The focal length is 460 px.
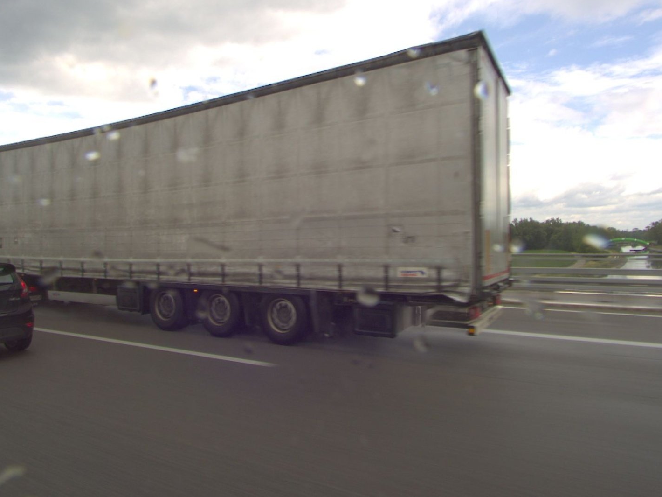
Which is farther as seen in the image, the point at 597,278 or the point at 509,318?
the point at 597,278

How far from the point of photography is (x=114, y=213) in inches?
351

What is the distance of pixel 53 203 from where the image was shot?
9899 mm

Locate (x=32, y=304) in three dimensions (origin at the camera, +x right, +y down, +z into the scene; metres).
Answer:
(-3.53, 0.63, 5.17)

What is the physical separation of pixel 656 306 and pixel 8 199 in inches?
619

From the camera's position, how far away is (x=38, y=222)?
10.1 meters

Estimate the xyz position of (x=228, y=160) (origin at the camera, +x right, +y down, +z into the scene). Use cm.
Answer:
(-174, -141, 758)

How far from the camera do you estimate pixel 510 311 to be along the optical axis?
5.70 meters

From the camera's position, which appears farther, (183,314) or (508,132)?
(183,314)

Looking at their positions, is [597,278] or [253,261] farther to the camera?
[597,278]

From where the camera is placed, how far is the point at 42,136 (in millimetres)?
10021

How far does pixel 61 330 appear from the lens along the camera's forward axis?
5.45m

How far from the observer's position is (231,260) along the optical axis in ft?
24.5

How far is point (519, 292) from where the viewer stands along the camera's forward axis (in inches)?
215

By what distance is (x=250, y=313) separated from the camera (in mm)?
7370

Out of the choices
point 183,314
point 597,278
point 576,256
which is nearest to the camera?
point 183,314

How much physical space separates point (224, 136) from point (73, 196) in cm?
434

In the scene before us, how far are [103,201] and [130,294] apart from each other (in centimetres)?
201

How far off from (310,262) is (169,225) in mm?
3005

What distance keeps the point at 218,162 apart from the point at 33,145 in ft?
19.0

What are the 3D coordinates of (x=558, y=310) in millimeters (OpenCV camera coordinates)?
(5379, 1418, 11321)

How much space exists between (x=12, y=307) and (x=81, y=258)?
4.80 metres

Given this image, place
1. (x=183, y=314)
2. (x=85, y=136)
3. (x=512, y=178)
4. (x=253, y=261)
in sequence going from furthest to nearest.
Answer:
(x=85, y=136)
(x=183, y=314)
(x=253, y=261)
(x=512, y=178)
